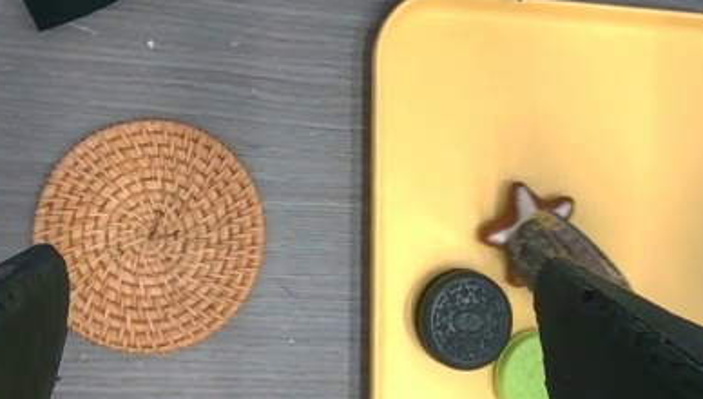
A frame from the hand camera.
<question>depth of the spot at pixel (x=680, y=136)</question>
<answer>The camera is 41.5 centimeters from the spot at pixel (x=680, y=136).</answer>
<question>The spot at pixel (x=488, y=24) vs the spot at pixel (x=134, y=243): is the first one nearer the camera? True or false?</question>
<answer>false</answer>
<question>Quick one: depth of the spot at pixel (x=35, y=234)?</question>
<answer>I'd say 31.2 centimeters.</answer>
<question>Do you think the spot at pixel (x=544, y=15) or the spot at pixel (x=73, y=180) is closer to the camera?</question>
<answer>Looks like the spot at pixel (x=73, y=180).</answer>
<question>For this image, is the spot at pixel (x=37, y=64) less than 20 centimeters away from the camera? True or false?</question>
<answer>false</answer>
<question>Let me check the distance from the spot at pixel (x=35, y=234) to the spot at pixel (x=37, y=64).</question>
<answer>It's about 7.1 centimeters.</answer>
